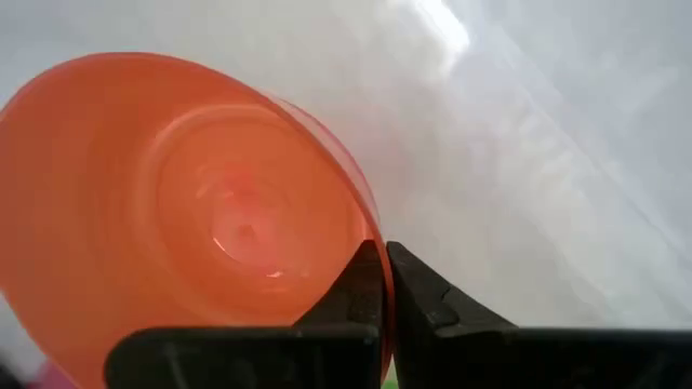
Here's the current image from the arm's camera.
Give me the range from the camera to the surface at (373, 57). (Unit: centimeters) 19.5 cm
Let me check the distance from the surface at (14, 343) to the surface at (391, 290). (Unit: centimeters) 36.2 cm
Find the distance between the surface at (12, 123) and the camera. (Unit: centimeters) 11.1 cm
From the camera, how far is the surface at (391, 290)? (Unit: centimeters) 8.4 cm
The surface at (149, 316) and the surface at (116, 68): which is further from the camera? The surface at (149, 316)
From where this photo was taken, how far away is the surface at (411, 111)? (Unit: centimeters) 19.9 cm
Estimate the distance between the camera and the surface at (14, 343). (Unit: centimeters) 28.6 cm
